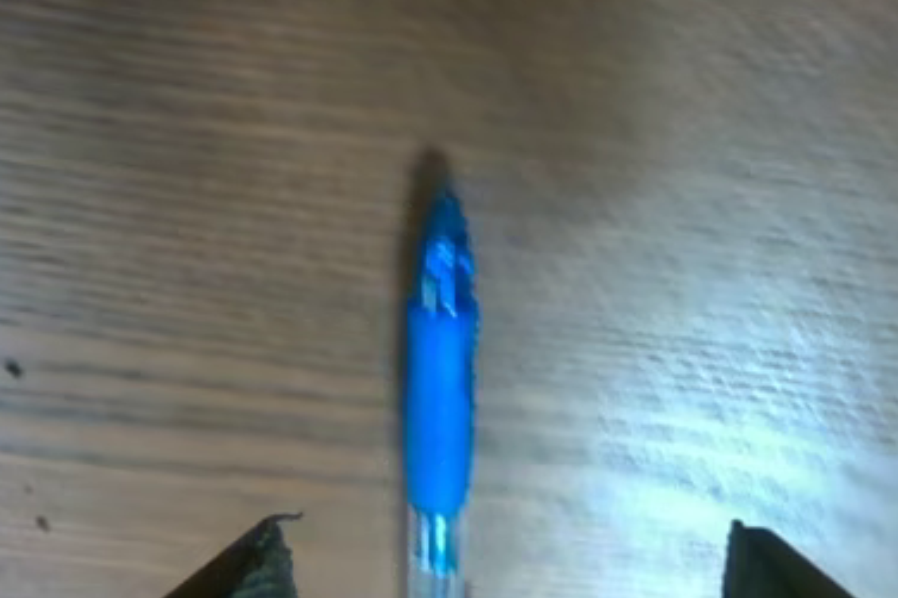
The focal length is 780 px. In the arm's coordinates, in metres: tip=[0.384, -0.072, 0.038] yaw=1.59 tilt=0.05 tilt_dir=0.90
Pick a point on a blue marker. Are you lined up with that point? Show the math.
Blue marker: at (444, 308)
Going straight down, the gripper lands at: (504, 362)
Offset right in the image ≈ -0.010 m
Offset up in the image ≈ 0.016 m
Image right, in the arm's axes = (cos(yaw), sin(yaw)) = (cos(1.59), sin(1.59)) = (-0.019, 1.000)
Image up, in the arm's axes = (-sin(yaw), cos(yaw)) = (-1.000, -0.019)
Move = offset right × image right + offset up × image up = -0.010 × (-0.019, 1.000) + 0.016 × (-1.000, -0.019) = (-0.016, -0.010) m
Target = tip + move = (0.384, -0.072) + (-0.016, -0.010) = (0.368, -0.082) m
Length of the move = √((-0.016)² + (-0.010)²) = 0.019 m
Lined up (within 0.02 m)? 0.019 < 0.02, so yes
